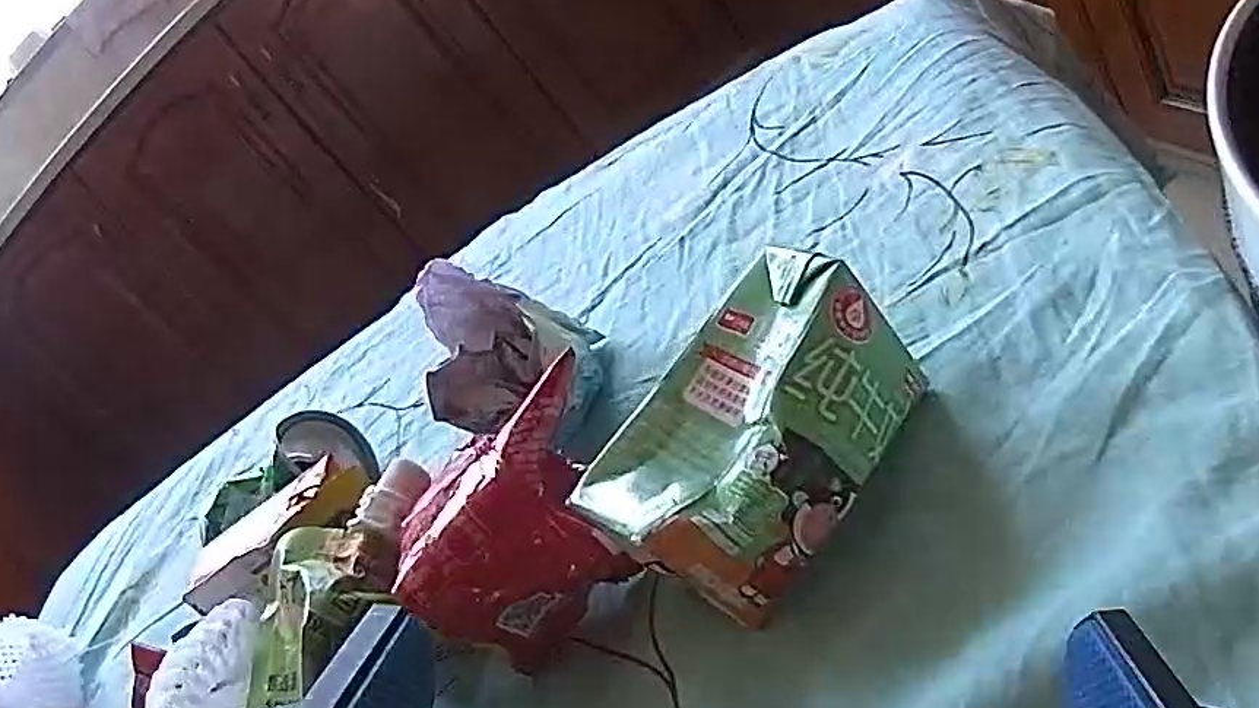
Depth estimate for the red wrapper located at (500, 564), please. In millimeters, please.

211 millimeters

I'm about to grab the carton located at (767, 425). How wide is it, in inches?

2.1 inches

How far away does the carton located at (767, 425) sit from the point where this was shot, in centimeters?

20.0 centimeters

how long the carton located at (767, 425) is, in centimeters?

7.8 centimeters

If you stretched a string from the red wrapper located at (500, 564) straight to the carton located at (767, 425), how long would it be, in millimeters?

75 millimeters

